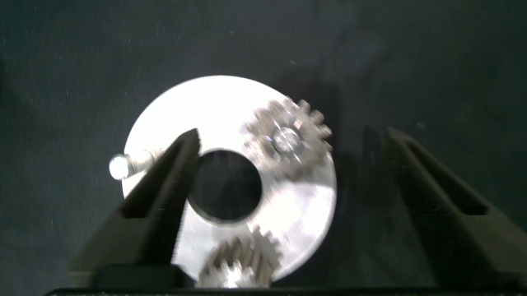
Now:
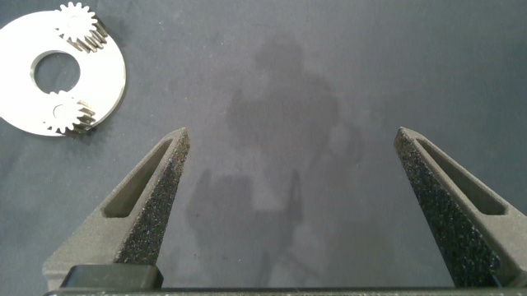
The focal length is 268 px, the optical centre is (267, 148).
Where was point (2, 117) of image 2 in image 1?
hidden
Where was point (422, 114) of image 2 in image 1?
out of view
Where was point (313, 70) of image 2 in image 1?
out of view
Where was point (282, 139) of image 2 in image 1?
out of view
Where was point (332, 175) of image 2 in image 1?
out of view
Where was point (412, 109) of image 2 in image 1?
out of view
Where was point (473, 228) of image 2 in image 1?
on the gripper
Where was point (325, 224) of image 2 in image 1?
out of view
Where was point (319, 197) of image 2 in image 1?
out of view
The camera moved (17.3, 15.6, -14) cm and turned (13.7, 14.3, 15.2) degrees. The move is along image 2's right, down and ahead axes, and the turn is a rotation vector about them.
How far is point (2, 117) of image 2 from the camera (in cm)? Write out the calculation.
Match in image 1: hidden, so can't triangulate
Depth ≈ 28.2 cm
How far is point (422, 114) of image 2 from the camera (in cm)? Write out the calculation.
Match in image 1: out of view, so can't triangulate
Depth ≈ 35.1 cm
